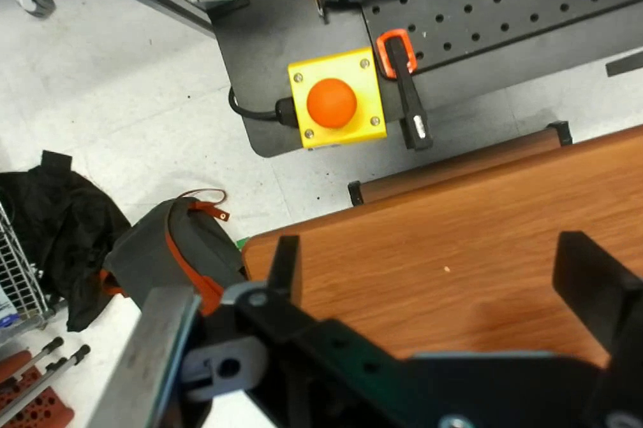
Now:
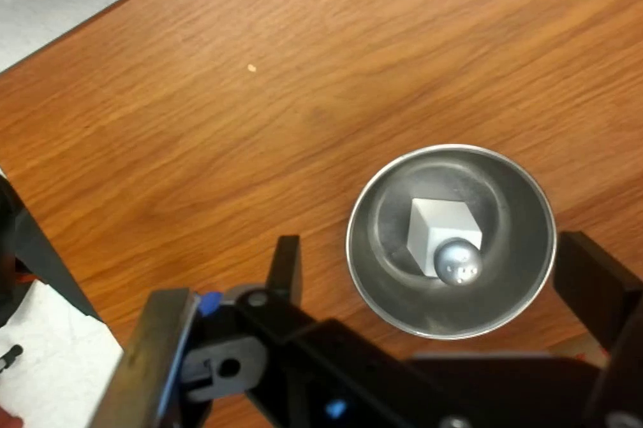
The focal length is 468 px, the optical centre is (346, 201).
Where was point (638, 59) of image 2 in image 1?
out of view
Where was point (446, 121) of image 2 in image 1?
[567, 330]
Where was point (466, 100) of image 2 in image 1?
hidden
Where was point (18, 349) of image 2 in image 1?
[87, 348]
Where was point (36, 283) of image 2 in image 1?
[117, 295]
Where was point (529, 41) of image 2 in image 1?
hidden
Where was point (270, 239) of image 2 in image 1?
hidden
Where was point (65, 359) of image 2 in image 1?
hidden
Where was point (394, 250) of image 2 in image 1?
hidden
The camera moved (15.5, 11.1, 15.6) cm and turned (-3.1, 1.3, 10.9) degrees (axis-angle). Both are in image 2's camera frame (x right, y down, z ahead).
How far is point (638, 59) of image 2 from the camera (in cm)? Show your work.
In image 1: out of view, so can't triangulate
Depth by eye ≈ 29.0 cm
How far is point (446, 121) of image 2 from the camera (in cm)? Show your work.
In image 1: (567, 330)
Lens distortion: small
Without the rotation = (567, 330) rotated by (3.1, -1.3, -10.9) degrees = (569, 260)
Parallax in y = 260 − 121 = 139 px
Pixels from centre = 260 − 201 = 59 px
Depth = (focal length × move down − pixels from centre × move ahead) / parallax = (468 × 11.1 − 59 × 15.6) / 139 = (5194.8 − 920.4) / 139 = 4274.4 / 139 = 30.8 cm
